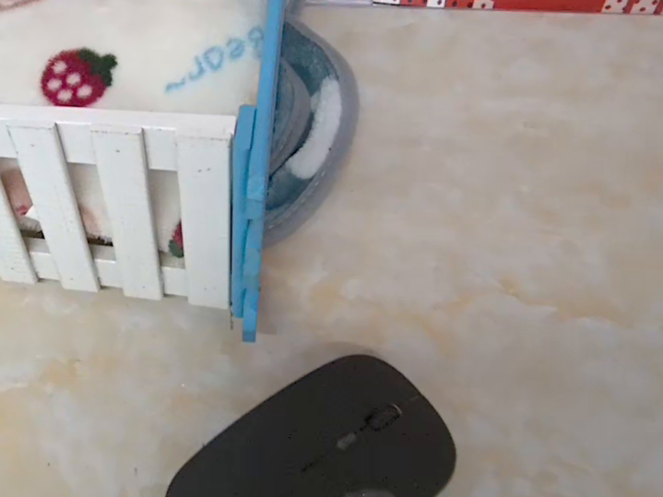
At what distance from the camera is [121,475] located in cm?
24.6

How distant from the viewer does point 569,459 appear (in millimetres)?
290

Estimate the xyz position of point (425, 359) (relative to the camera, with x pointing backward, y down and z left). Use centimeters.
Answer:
(-30.4, 4.4, -3.5)

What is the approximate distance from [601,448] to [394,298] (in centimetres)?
9.0

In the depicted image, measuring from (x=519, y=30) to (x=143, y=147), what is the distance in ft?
1.029

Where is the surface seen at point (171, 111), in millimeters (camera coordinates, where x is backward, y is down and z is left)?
(-254, -54, 67)

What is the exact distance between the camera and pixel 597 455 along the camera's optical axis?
0.962 ft

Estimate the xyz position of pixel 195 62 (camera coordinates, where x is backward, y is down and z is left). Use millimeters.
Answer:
(-258, -74, 57)

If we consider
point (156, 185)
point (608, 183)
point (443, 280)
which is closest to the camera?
point (156, 185)

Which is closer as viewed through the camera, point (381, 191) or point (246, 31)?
point (246, 31)

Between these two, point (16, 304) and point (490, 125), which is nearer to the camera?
point (16, 304)

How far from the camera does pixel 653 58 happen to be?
449mm

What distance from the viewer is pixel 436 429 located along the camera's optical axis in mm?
269

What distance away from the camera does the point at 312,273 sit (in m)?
0.317

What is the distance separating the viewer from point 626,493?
0.942 feet

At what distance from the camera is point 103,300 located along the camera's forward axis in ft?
0.940

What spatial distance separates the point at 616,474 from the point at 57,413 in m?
0.219

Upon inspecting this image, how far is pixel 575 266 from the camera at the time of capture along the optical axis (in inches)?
13.61

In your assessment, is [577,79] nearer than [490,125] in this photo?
No

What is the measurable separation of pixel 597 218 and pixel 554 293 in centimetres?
5.3

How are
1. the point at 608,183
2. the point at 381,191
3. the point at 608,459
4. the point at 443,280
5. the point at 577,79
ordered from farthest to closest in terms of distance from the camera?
the point at 577,79
the point at 608,183
the point at 381,191
the point at 443,280
the point at 608,459

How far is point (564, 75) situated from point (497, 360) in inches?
7.71

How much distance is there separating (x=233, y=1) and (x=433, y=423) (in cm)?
18.2
